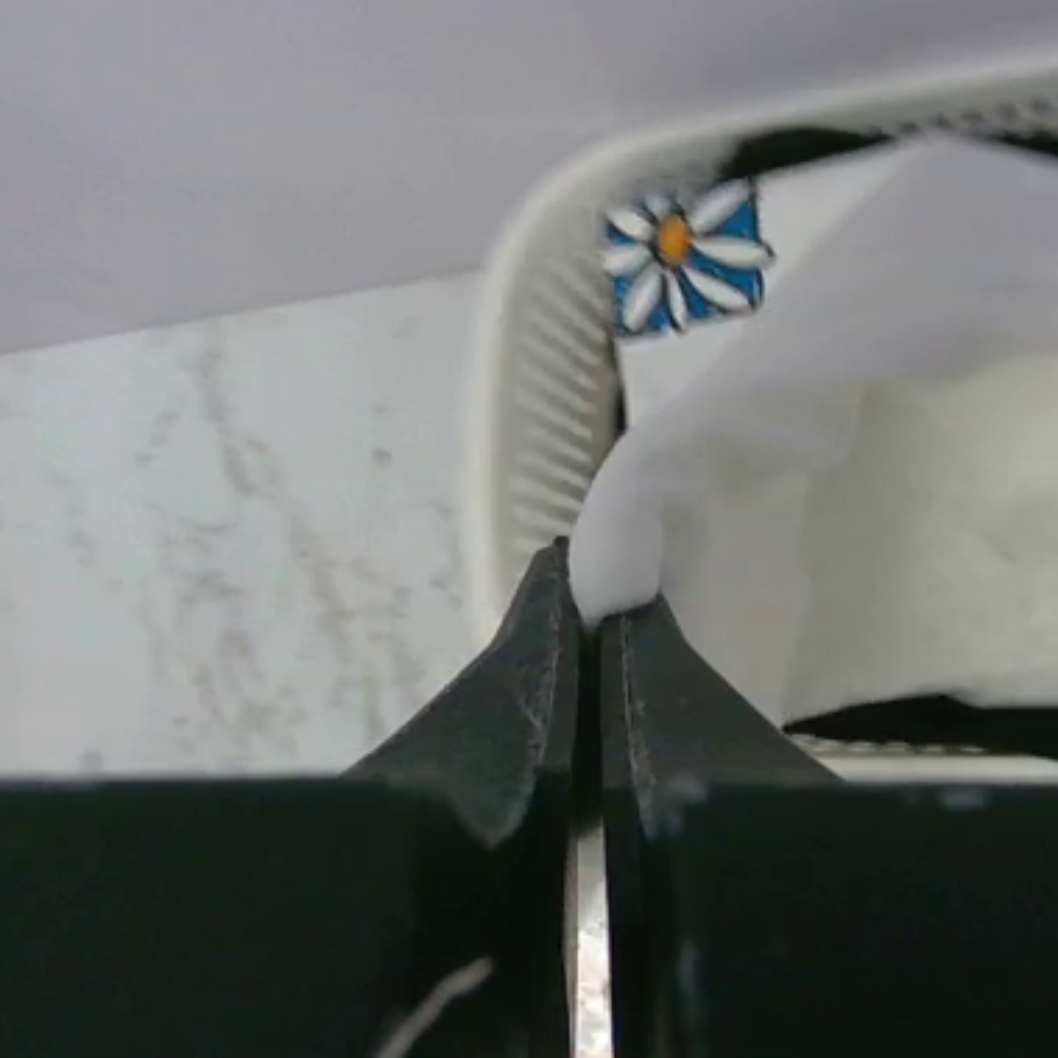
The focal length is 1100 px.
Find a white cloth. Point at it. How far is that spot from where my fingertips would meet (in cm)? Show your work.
Where the fingertips would meet: at (594, 580), depth ≈ 14.9 cm
White cloth: at (1051, 431), depth ≈ 36.2 cm
Forward = object depth - fingertip depth = 36.2 - 14.9 = 21.3 cm
Right of the fingertips ≈ 14.9 cm
Down from the fingertips ≈ -1.9 cm
Distance = √(forward² + right² + down²) = √(21.3² + 14.9² + (-1.9)²) = 26.1 cm
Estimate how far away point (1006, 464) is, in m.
0.365
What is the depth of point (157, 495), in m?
0.556
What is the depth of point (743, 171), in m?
0.411
